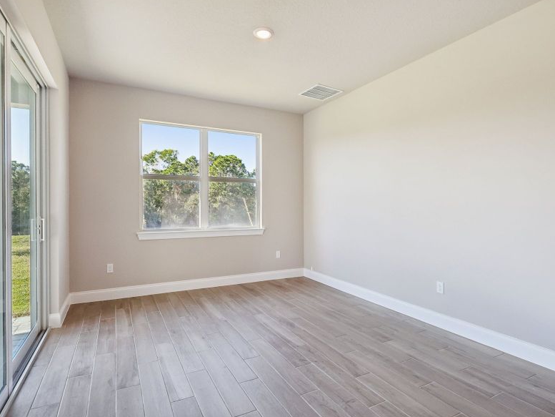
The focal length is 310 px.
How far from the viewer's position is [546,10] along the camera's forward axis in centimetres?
233

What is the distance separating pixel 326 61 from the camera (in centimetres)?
330

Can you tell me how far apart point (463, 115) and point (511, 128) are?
0.43 metres

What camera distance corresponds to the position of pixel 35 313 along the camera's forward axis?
8.95ft

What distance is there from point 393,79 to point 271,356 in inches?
125

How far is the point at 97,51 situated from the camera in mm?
3075

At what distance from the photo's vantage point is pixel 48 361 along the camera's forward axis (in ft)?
7.70

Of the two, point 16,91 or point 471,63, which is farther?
point 471,63

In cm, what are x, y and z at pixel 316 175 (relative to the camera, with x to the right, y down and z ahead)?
(61, -51, 490)

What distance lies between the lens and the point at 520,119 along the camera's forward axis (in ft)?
8.19

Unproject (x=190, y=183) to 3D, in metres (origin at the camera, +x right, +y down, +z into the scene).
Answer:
(-1.22, -0.35, 4.39)

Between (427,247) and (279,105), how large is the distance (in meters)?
2.90

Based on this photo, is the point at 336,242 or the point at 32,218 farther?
the point at 336,242

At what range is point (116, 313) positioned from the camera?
3.38 metres

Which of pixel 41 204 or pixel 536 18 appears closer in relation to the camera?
pixel 536 18

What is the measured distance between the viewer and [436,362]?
2.39m

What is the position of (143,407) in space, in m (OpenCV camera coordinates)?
(-0.78, 1.17, 1.84)

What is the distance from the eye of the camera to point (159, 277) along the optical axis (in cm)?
415

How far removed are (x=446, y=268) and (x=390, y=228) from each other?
77 centimetres

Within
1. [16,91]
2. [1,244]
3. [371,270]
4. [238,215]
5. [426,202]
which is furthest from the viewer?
[238,215]

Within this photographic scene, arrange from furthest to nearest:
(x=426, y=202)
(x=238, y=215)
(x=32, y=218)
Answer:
1. (x=238, y=215)
2. (x=426, y=202)
3. (x=32, y=218)

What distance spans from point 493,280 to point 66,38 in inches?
170

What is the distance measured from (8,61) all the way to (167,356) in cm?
227
